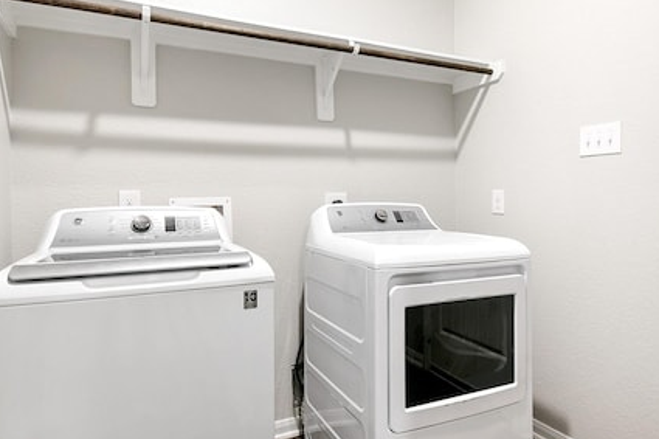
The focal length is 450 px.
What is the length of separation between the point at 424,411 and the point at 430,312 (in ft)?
0.99

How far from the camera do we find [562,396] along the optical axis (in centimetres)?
192

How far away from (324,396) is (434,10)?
2023mm

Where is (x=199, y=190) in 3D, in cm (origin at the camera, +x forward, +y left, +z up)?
(190, 55, 13)

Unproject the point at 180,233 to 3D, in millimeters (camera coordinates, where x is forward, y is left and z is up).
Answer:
(1478, 482, -42)

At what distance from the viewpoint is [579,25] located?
5.71 ft

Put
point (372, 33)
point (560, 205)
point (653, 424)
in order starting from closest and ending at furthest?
point (653, 424) → point (560, 205) → point (372, 33)

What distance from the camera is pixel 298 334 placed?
2130 millimetres

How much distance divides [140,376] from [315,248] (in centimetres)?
83

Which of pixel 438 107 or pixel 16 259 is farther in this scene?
pixel 438 107

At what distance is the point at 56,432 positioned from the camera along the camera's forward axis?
1082 mm

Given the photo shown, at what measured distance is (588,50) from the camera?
67.3 inches

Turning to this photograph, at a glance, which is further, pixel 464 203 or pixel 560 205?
pixel 464 203

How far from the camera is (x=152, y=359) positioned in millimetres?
1158

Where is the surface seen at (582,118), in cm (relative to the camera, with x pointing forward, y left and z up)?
(175, -103, 41)

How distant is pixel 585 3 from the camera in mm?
1710

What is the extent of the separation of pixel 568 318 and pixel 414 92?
131cm

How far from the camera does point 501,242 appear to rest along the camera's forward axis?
1.55m

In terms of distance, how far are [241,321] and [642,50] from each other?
65.1 inches

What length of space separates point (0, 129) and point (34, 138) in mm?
160

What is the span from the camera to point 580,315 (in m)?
1.82

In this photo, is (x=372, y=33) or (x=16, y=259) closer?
(x=16, y=259)

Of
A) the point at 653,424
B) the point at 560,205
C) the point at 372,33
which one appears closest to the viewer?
the point at 653,424
